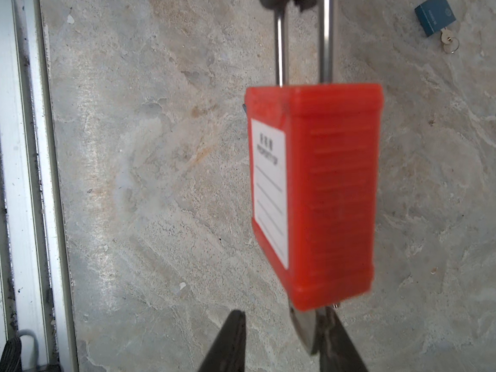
Euclidean distance to the open blue padlock located at <435, 14> from fingertips: 0.417 m
